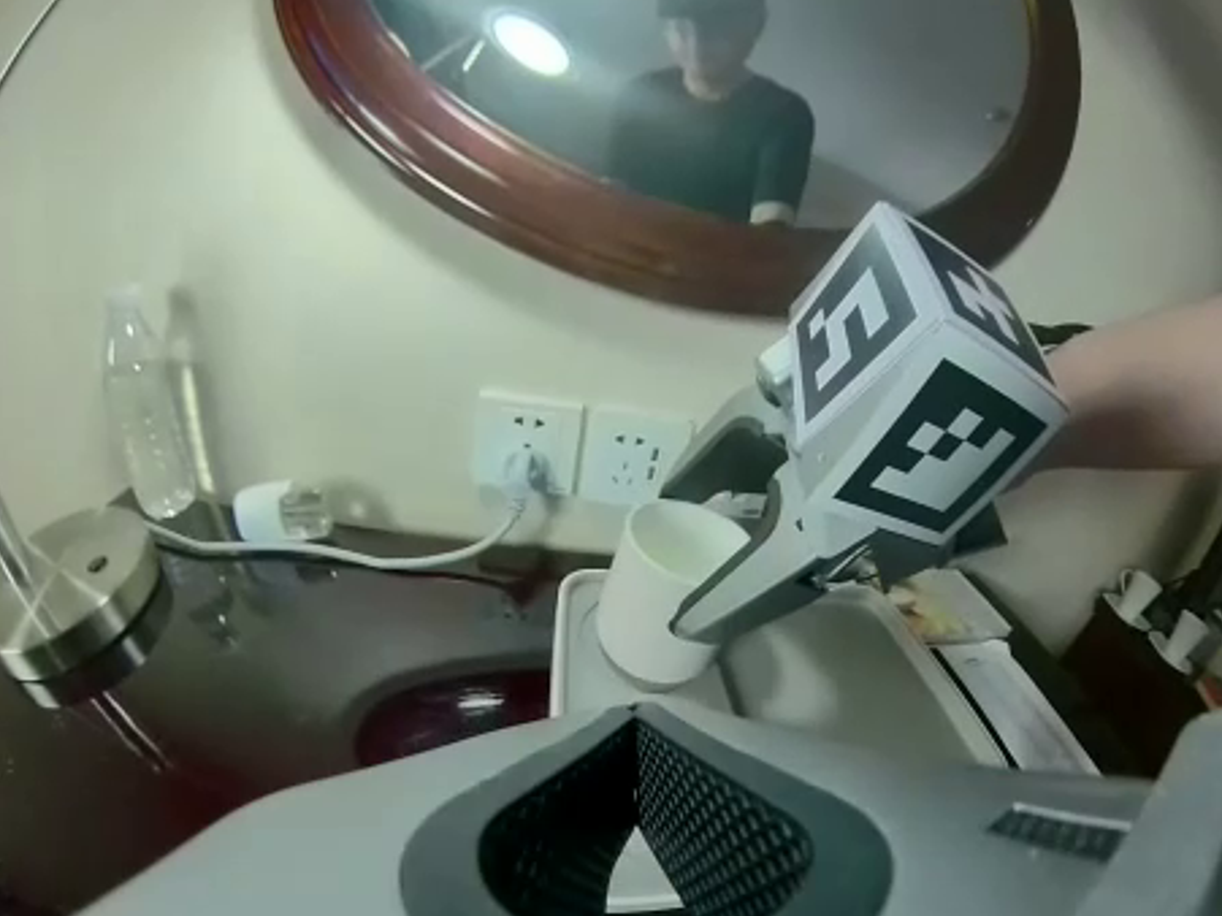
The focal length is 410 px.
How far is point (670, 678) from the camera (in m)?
0.244
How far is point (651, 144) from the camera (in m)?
0.243
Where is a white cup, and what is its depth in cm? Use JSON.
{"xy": [676, 546], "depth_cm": 25.4}
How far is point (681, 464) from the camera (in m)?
0.255
